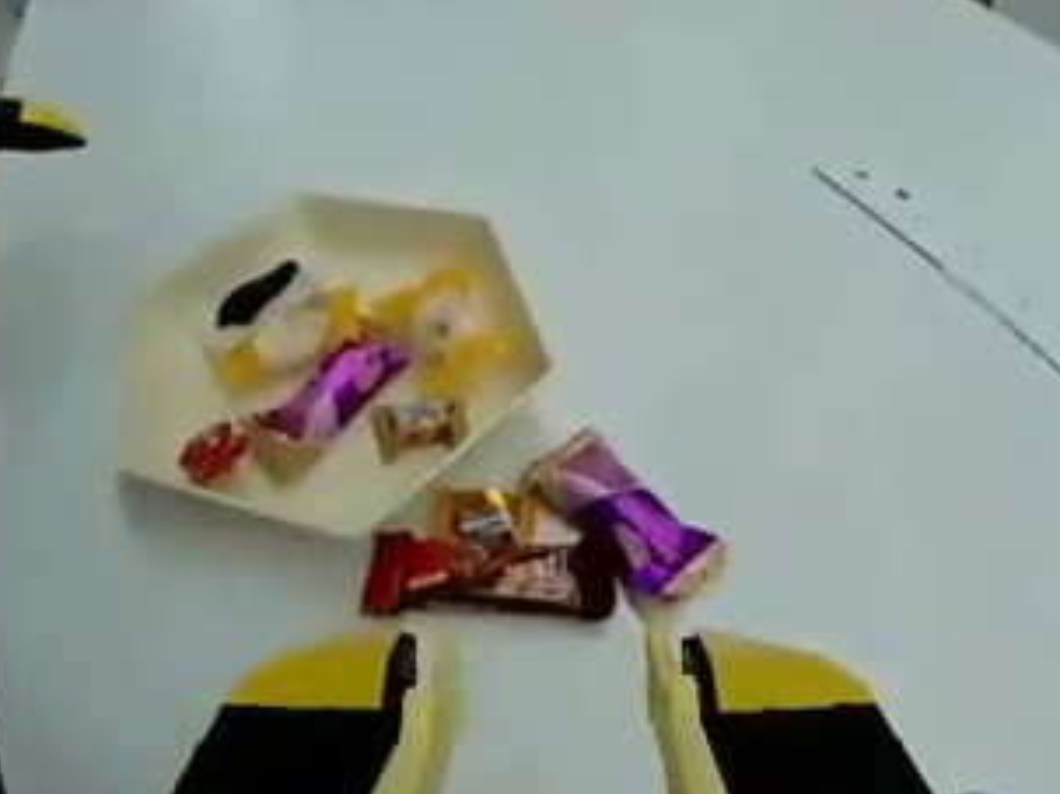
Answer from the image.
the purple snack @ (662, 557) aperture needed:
3.6 centimetres
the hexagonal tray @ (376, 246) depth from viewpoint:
41.1 centimetres
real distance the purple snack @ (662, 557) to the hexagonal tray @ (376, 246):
23.7 centimetres
